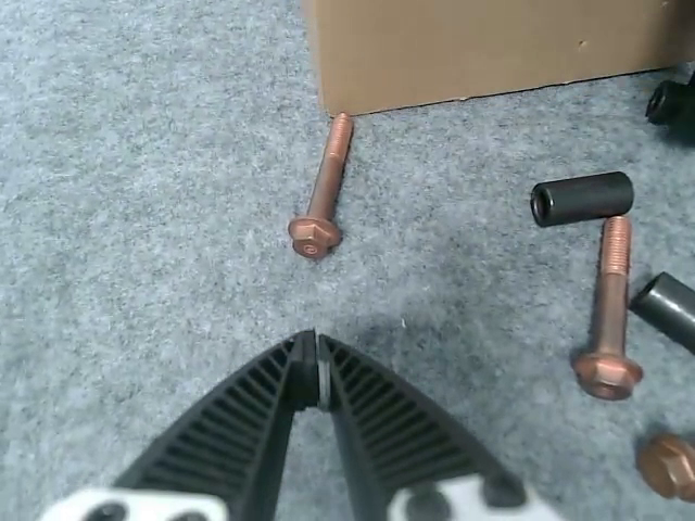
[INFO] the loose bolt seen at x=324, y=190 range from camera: 20.6 centimeters.
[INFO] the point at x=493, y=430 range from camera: 16.9 centimeters.
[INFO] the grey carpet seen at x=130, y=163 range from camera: 22.8 centimeters.
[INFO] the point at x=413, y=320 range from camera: 18.8 centimeters.
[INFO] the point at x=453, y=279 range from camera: 19.5 centimeters.
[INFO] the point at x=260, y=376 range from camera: 11.2 centimeters.
